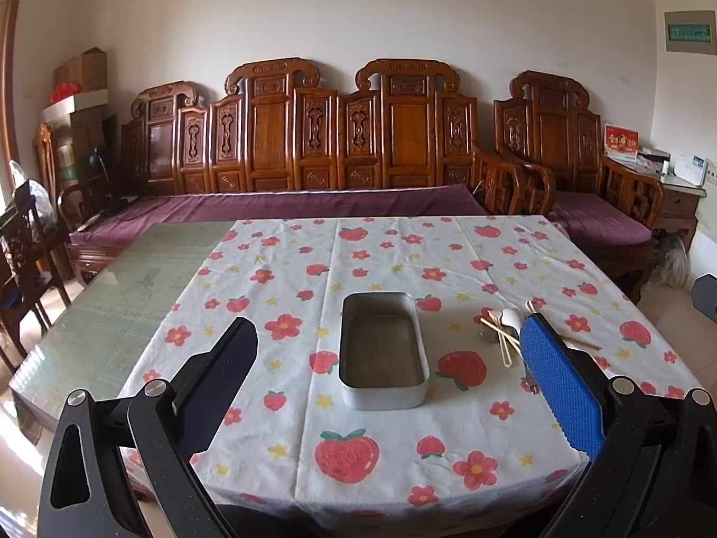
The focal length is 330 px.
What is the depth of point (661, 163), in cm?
146.3
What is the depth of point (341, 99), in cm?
151.7
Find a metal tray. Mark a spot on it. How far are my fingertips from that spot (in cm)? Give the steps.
Where the fingertips would meet: pixel (387, 311), depth ~ 13.1 cm
Metal tray: pixel (384, 371), depth ~ 46.4 cm
Ahead = object depth - fingertip depth = 46.4 - 13.1 = 33.3 cm
Right of the fingertips ~ -0.6 cm
Down from the fingertips ~ 18.7 cm
Straight-line distance = sqrt(ahead**2 + right**2 + down**2) = sqrt(33.3**2 + (-0.6)**2 + 18.7**2) = 38.2 cm
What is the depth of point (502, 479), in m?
0.289
